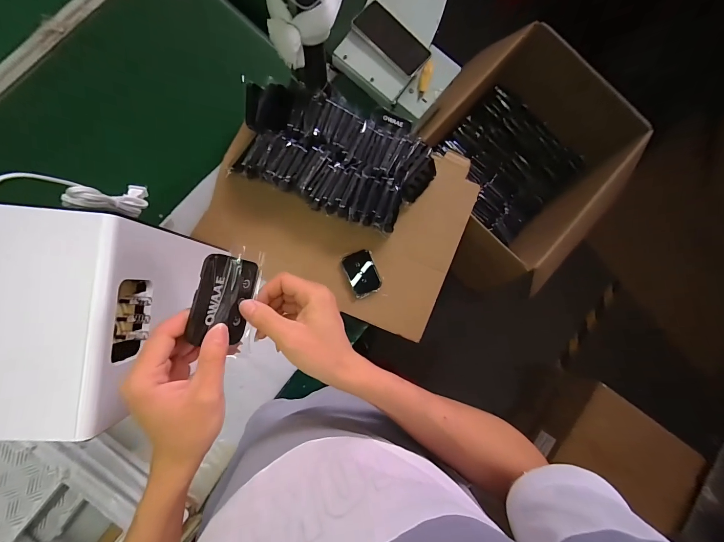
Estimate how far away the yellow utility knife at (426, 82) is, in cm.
67.0
